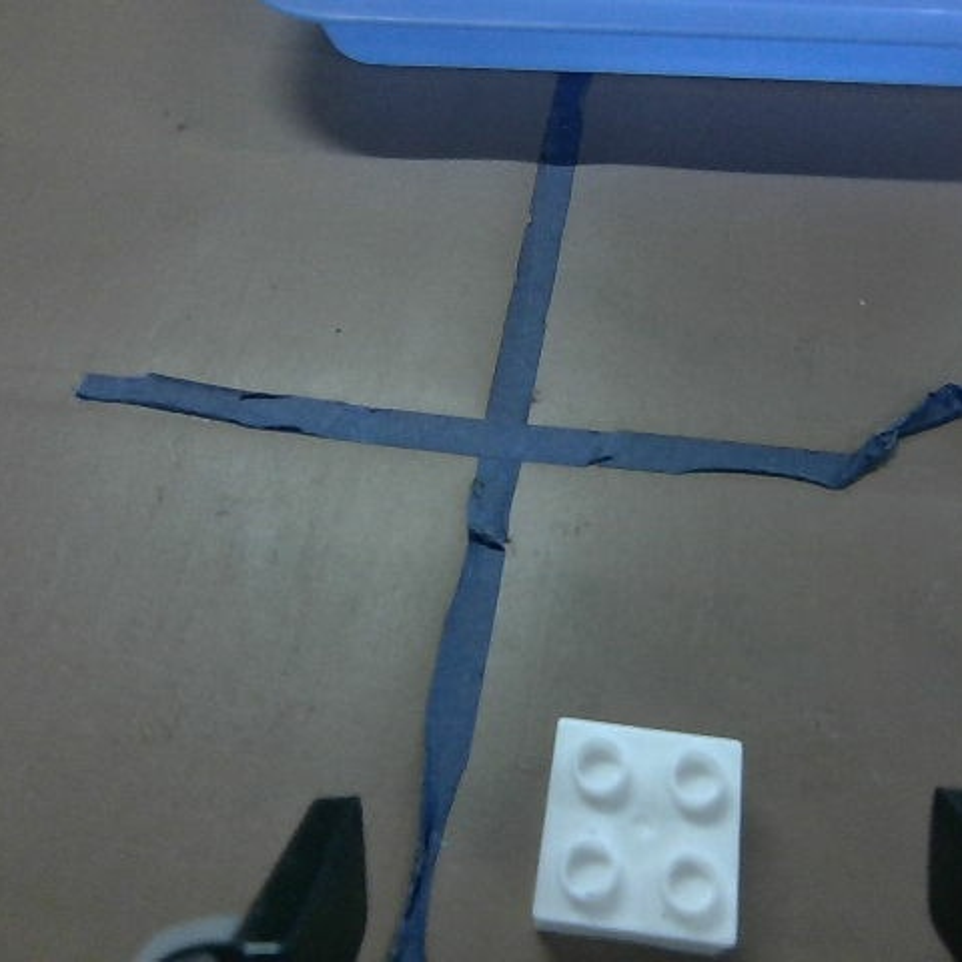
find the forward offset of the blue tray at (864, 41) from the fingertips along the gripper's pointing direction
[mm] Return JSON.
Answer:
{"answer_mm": 90}
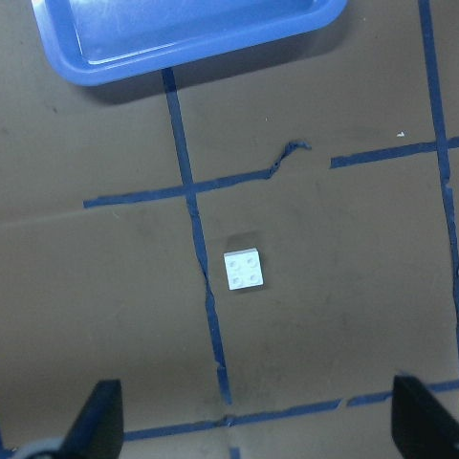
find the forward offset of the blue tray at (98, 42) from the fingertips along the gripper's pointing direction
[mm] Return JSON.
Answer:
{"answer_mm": 259}
